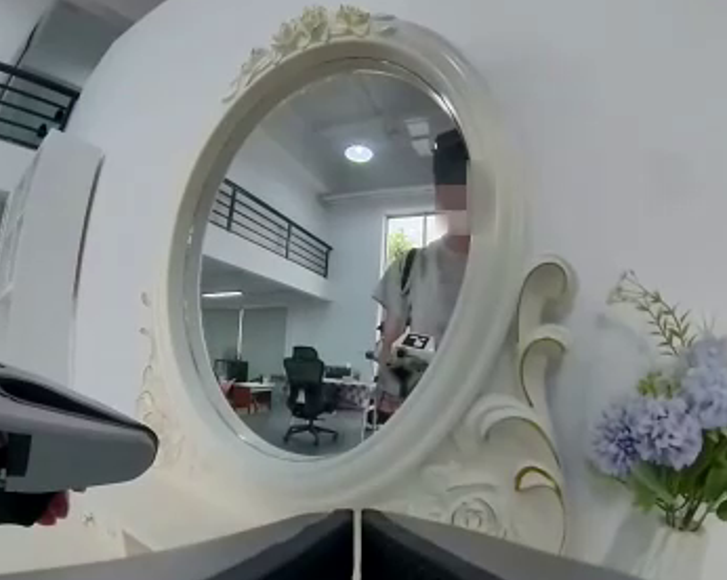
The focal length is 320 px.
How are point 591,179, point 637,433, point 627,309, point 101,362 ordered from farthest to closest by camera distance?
point 101,362, point 591,179, point 627,309, point 637,433

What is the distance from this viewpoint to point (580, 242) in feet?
0.839

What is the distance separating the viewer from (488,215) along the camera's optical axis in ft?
0.911

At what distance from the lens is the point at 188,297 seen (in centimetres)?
49.8

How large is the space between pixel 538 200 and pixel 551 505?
27.0cm

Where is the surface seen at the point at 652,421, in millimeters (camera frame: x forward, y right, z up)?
(137, 172, -68)

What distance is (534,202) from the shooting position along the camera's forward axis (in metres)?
0.276

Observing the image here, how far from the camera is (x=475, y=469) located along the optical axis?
240 mm

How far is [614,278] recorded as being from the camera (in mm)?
236

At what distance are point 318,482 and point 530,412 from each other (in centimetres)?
22.3

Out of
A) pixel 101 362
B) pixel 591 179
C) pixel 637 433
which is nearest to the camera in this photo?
pixel 637 433

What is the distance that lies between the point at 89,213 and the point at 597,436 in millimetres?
1619

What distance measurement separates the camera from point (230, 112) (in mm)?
495

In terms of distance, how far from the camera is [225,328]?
0.477m

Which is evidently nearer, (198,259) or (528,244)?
(528,244)

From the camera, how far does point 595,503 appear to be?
0.196 meters

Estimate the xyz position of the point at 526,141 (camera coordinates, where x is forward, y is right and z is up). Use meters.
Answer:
(0.291, 0.158, 0.151)

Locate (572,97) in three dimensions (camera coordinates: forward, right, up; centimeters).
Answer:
(28.7, 21.5, 21.1)

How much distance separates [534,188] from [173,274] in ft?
1.708

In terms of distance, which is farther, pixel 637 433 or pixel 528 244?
pixel 528 244

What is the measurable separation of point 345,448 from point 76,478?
276 millimetres

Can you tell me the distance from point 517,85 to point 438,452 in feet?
1.277

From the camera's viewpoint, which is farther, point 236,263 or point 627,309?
point 236,263
